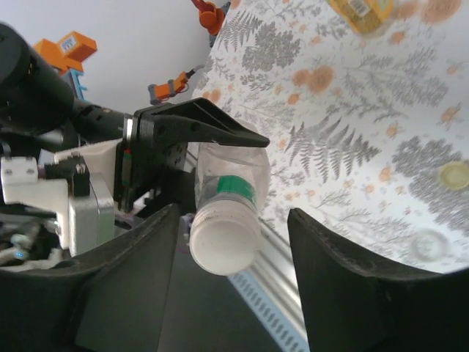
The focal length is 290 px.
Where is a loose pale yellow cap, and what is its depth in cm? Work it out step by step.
Position in the image: (454, 175)
Opposite edges: (453, 160), (453, 190)
Apparent size = 190 - 160 = 30 px
Real size ~ 3.3 cm
Distance from the camera = focal length * real size / apparent size = 290 * 3.3 / 30 = 31.9 cm
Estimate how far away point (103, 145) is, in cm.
20.0
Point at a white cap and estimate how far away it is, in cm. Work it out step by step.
Position in the image: (223, 240)
Opposite edges: (224, 199), (224, 275)
Apparent size = 275 - 199 = 76 px
Real size ~ 4.3 cm
Distance from the camera = focal length * real size / apparent size = 290 * 4.3 / 76 = 16.4 cm
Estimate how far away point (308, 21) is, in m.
0.515
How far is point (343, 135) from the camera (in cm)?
42.6
